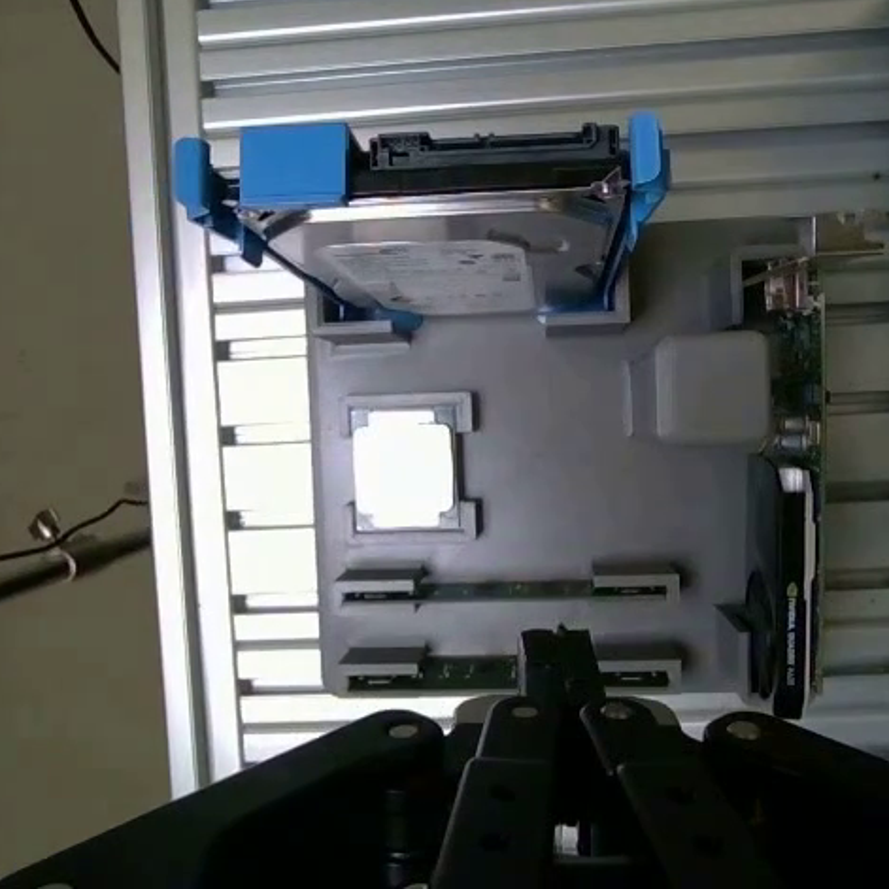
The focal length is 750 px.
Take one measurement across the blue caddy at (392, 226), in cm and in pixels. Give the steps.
Actual size ≈ 11.3 cm
Edge pixels: (212, 231), (646, 219)
Size in the image = √((646 − 212)² + (231 − 219)²) = 434 px
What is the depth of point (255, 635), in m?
0.35
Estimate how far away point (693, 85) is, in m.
0.33
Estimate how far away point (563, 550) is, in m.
0.33
